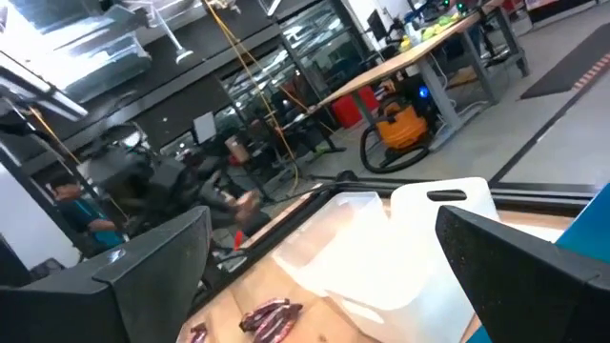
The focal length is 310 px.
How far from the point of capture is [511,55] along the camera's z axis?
307.1 centimetres

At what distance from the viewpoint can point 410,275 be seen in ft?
1.23

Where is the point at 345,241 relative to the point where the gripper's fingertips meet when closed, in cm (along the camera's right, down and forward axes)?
(5.3, 9.2, 37.1)

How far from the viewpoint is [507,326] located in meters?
0.08

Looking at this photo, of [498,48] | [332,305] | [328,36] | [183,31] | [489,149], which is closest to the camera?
[332,305]

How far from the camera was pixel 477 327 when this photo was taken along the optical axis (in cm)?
28.1

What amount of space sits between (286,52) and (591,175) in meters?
3.56

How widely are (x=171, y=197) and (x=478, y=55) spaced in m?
3.23

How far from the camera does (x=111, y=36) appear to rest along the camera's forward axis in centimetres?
363.8

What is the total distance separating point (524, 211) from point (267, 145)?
3.73m

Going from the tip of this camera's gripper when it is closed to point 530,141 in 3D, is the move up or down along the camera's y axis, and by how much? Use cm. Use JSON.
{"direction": "up", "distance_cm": 20.8}

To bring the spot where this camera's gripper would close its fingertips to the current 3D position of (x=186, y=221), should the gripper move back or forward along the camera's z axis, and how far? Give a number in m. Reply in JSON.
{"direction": "back", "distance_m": 0.020}

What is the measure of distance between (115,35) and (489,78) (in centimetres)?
414.6

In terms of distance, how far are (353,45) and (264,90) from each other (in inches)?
56.46

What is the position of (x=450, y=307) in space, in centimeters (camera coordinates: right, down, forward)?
(13.5, 12.7, 28.6)

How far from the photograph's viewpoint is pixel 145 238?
7.7 cm

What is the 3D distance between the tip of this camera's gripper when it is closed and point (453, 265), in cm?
4.0

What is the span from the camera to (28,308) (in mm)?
41

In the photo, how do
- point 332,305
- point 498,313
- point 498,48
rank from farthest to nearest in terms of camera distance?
point 498,48 > point 332,305 > point 498,313

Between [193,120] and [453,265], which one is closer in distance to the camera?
[453,265]

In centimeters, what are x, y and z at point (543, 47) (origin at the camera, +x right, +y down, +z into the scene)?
(264.1, -135.7, 339.5)

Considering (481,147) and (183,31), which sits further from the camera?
(183,31)

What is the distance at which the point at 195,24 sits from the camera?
399.7 cm

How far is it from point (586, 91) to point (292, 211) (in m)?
2.55

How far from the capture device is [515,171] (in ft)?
6.18

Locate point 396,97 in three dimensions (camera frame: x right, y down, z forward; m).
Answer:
(0.906, -0.718, 3.080)

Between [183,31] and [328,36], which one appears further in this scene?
[328,36]
